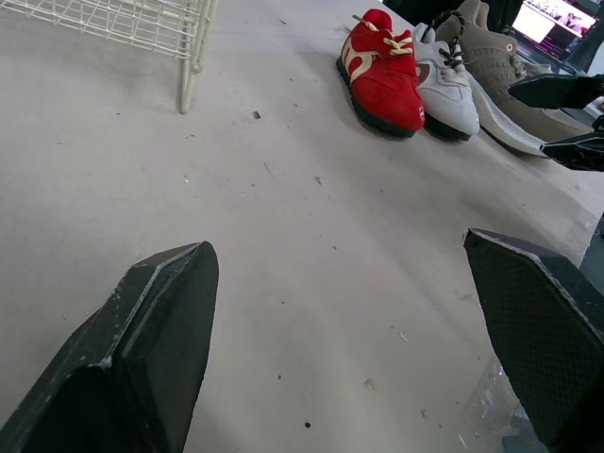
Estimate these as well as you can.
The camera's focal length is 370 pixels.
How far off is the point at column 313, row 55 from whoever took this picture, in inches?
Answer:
Around 16.4 inches.
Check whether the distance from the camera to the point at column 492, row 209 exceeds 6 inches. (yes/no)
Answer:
Yes.
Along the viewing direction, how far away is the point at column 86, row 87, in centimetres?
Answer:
Around 22.7 centimetres.
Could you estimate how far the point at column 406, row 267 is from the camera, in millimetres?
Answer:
Around 228 millimetres.
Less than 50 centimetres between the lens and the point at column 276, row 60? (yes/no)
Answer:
Yes.
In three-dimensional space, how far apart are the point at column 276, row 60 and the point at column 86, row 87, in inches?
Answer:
Around 7.6 inches.
